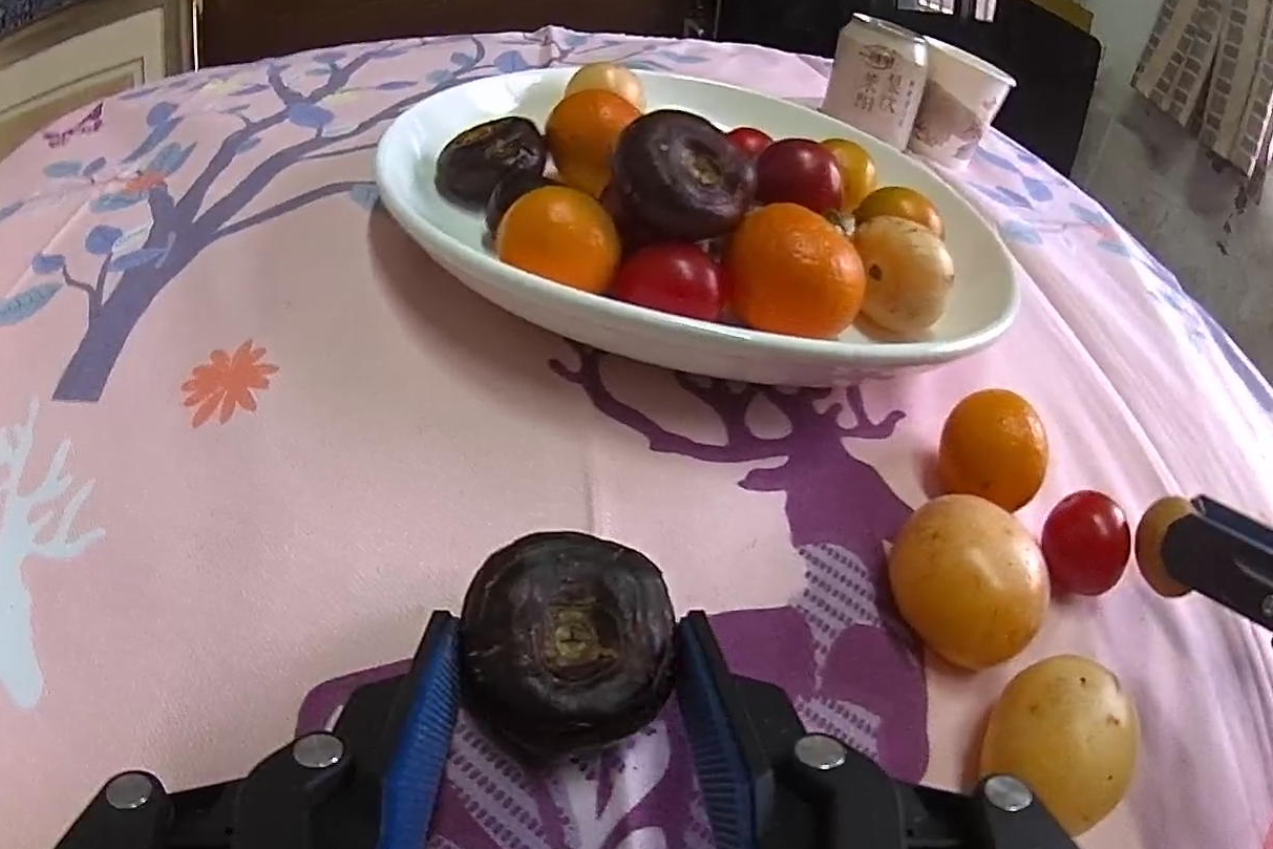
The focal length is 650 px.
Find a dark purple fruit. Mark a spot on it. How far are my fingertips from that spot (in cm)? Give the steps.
Where the fingertips would meet: at (565, 640), depth ≈ 13.1 cm
Dark purple fruit: at (569, 646), depth ≈ 10.8 cm
Forward = object depth − fingertip depth = 10.8 − 13.1 = -2.3 cm
Right of the fingertips ≈ 0.1 cm
Down from the fingertips ≈ -0.5 cm
Total distance = √(forward² + right² + down²) = √((-2.3)² + 0.1² + (-0.5)²) = 2.4 cm
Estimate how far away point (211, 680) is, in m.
0.119
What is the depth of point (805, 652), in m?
0.135
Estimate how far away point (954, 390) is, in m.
0.201
